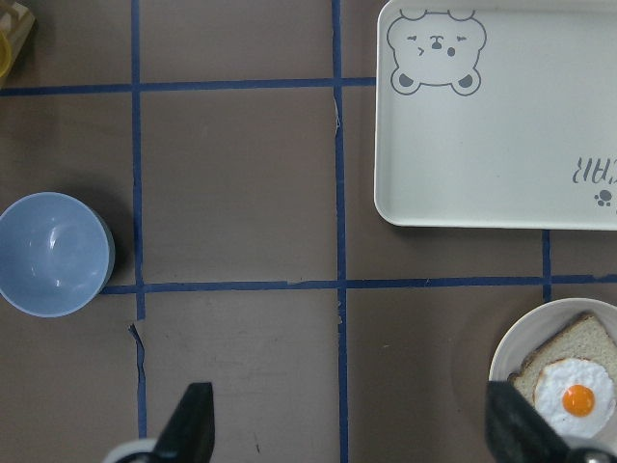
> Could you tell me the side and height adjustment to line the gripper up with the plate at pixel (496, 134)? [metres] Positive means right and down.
+0.200, -0.131
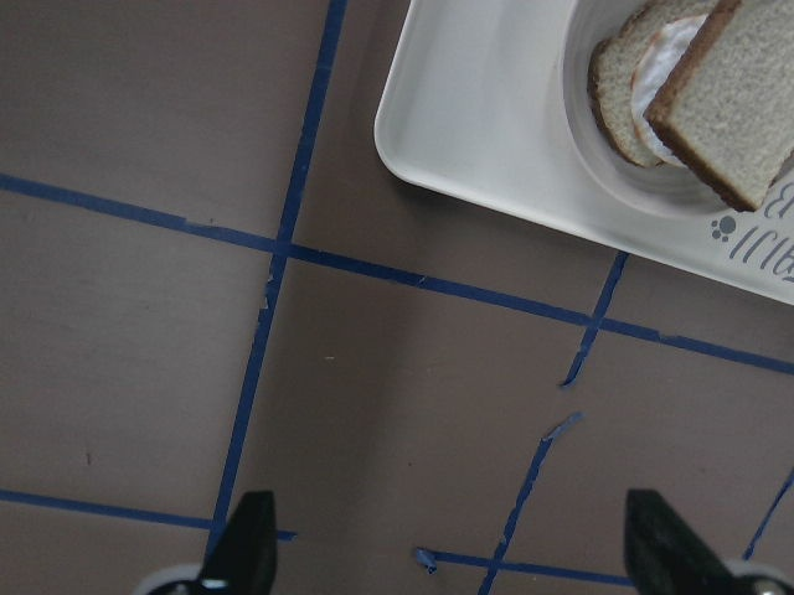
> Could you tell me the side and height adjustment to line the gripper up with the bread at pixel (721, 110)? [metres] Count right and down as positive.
+0.180, -0.150
